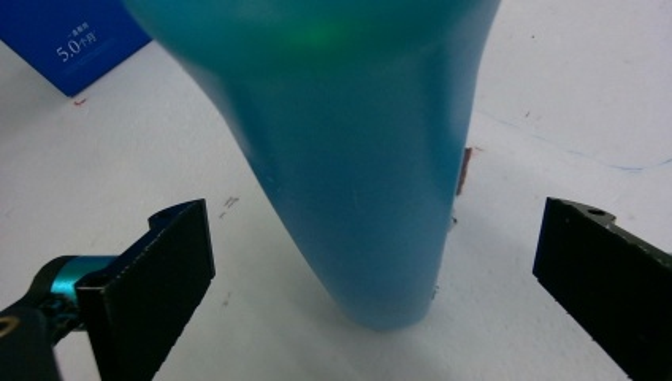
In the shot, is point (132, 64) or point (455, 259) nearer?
point (455, 259)

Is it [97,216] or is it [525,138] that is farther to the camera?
[97,216]

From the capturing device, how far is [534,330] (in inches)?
5.92

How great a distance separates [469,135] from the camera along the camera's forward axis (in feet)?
0.678

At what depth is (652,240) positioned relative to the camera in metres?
0.161

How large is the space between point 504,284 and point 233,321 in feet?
0.439

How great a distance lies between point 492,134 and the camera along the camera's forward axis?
20.5 centimetres

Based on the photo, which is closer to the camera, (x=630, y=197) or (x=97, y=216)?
(x=630, y=197)

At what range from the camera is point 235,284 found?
0.604ft

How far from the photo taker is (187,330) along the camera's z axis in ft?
0.575

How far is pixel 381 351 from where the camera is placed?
15.6 centimetres

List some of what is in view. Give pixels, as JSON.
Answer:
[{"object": "bottle", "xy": [357, 159]}]

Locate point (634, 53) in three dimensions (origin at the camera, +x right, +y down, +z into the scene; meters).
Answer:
(0.190, -0.087, 0.217)

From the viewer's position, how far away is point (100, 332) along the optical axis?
2.31 inches

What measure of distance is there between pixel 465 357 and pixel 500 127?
0.131 metres

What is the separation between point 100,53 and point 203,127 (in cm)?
13.3

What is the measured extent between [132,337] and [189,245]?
27 mm

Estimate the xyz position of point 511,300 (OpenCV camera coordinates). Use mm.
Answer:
(81, 51, 158)
